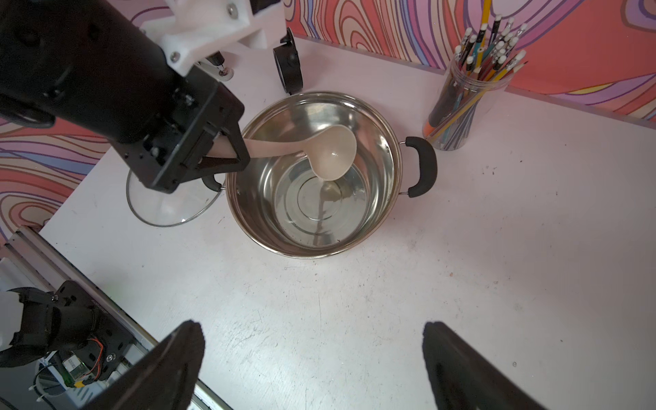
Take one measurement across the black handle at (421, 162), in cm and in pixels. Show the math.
Physical size ≈ 7.5 cm
Edge pixels: (420, 138), (423, 193)
Size in the image = √((423 - 420)² + (193 - 138)²) = 55 px
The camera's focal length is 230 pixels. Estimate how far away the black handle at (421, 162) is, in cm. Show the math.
Distance = focal length · physical size / size in the image = 230 · 7.5 / 55 = 31.4 cm
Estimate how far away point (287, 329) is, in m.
0.380
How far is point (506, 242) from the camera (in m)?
0.379
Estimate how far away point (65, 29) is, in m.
0.094
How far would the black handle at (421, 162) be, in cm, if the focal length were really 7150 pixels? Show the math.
Distance = focal length · physical size / size in the image = 7150 · 7.5 / 55 = 975.0 cm
